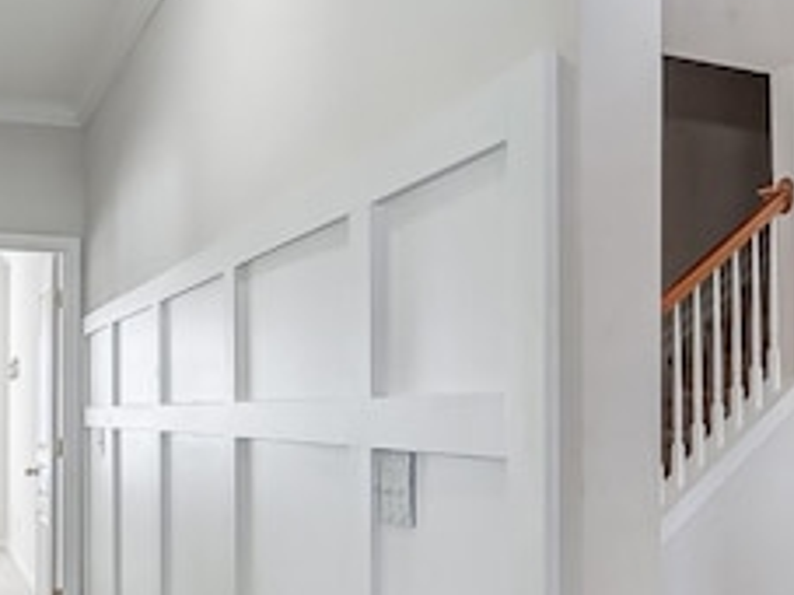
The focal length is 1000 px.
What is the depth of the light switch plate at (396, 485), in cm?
174.0
